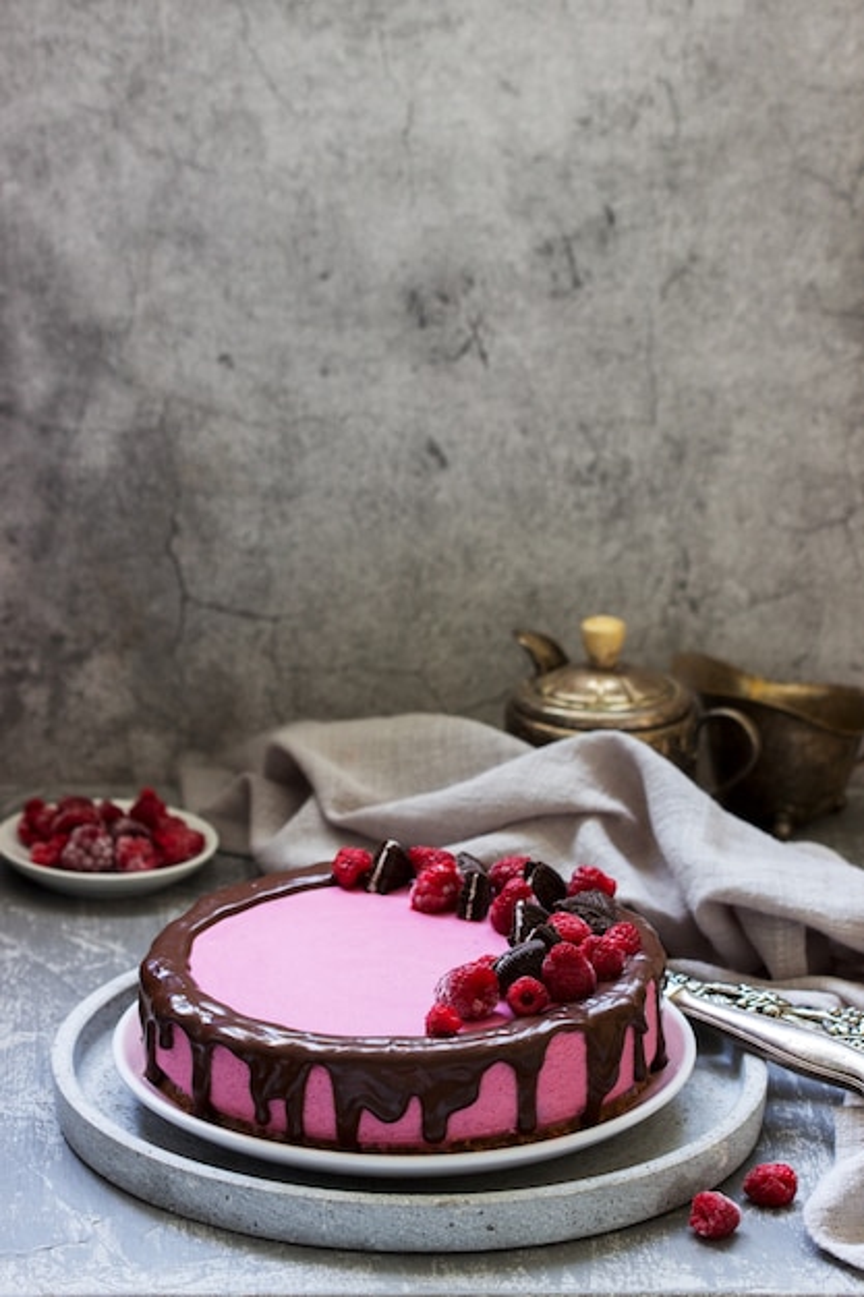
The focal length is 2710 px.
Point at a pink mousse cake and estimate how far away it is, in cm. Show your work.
Position in the image: (405, 1003)
Endpoints: (144, 1012), (657, 999)
Size in the image = √((657 − 144)² + (1012 − 999)²) = 513 px
Real size ≈ 23.6 cm
Depth = focal length × real size ÷ size in the image = 2710 × 23.6 ÷ 513 = 124.7 cm
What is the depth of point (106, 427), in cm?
173.8
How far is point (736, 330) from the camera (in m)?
1.75
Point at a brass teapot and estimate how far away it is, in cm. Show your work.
Position in the image: (614, 699)
Endpoints: (516, 641), (757, 744)
Size in the image = √((757 − 516)² + (744 − 641)²) = 262 px
Real size ≈ 15.7 cm
Depth = focal length × real size ÷ size in the image = 2710 × 15.7 ÷ 262 = 162.4 cm
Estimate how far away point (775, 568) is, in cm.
178.5
